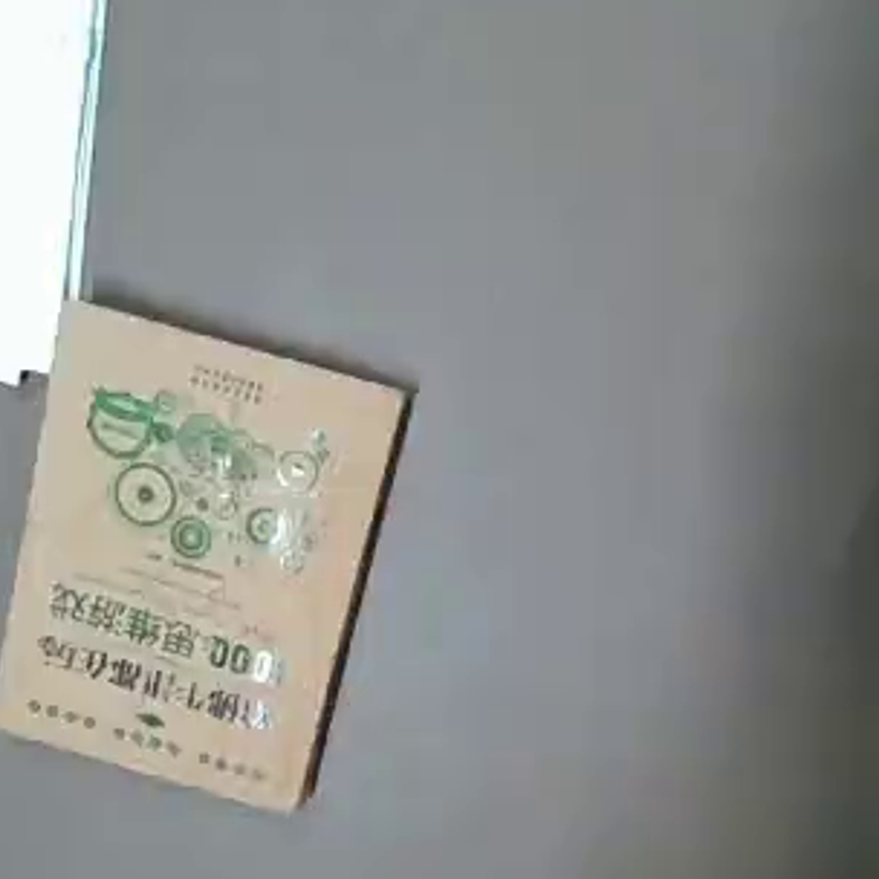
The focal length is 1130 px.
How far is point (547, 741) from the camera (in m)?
0.593
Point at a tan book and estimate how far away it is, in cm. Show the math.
Pixel: (209, 472)
Edge pixels: (133, 768), (237, 347)
Size in pixels = sqrt((237 - 133)^2 + (768 - 347)^2) = 434 px
Real size ≈ 23.0 cm
Distance = focal length * real size / size in pixels = 1130 * 23.0 / 434 = 59.9 cm
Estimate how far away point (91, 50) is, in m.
0.527
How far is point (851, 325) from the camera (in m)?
0.540
